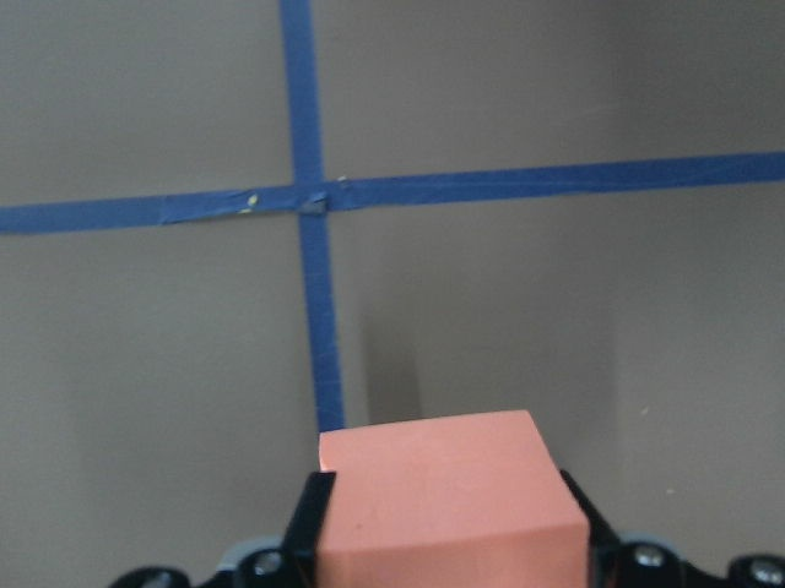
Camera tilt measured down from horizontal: 82 degrees
